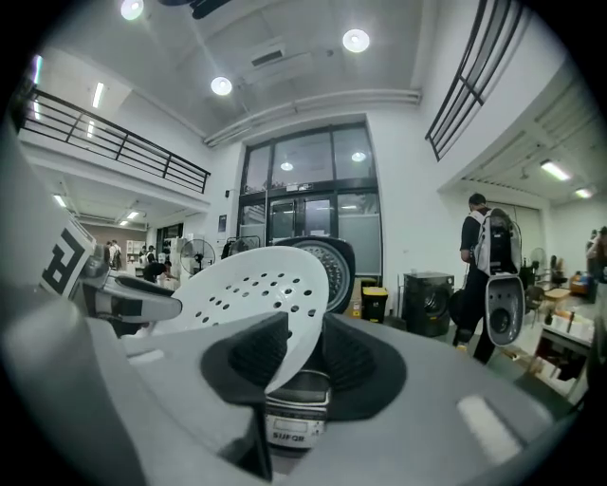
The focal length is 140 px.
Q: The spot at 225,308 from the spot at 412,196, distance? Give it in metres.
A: 3.13 meters
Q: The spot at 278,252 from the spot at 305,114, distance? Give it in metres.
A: 4.37 meters
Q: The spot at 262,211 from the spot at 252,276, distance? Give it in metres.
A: 3.54 meters
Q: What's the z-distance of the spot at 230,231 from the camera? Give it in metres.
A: 3.42 meters
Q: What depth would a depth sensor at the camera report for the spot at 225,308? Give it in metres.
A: 0.20 meters
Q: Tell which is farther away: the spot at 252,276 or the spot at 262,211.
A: the spot at 262,211
